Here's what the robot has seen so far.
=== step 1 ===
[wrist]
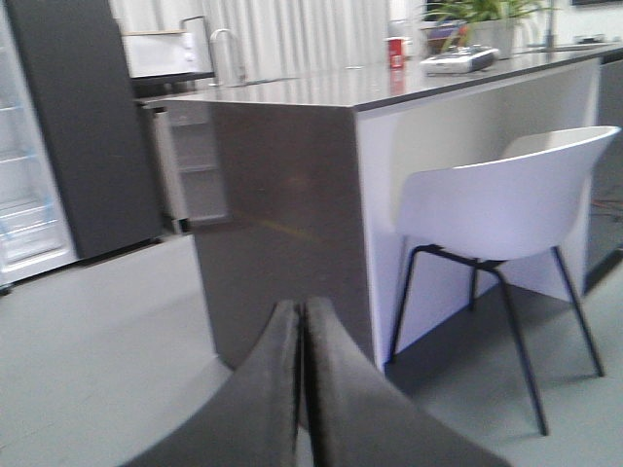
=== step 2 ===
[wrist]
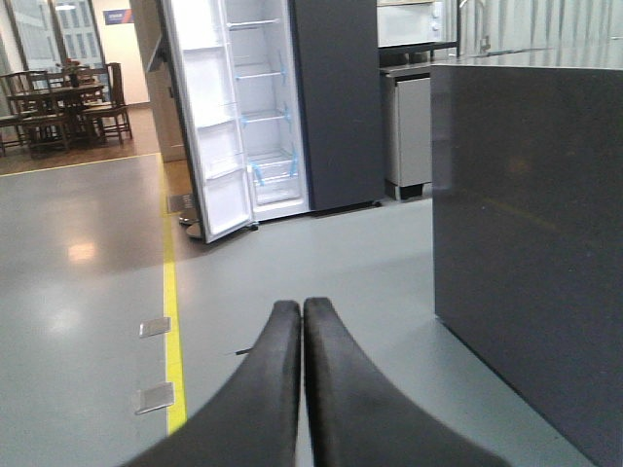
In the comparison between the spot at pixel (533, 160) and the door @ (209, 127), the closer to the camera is the spot at pixel (533, 160).
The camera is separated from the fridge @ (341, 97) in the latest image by 271 cm.
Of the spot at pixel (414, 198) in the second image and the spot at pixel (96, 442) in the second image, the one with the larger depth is the spot at pixel (414, 198) in the second image.
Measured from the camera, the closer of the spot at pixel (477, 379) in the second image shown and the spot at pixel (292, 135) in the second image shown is the spot at pixel (477, 379) in the second image shown.
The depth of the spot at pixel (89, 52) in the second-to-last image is 249 cm.
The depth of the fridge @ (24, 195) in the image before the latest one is 291 cm.
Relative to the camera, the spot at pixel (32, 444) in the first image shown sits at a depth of 145 cm.
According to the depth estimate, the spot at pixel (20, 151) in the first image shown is 283 cm from the camera.
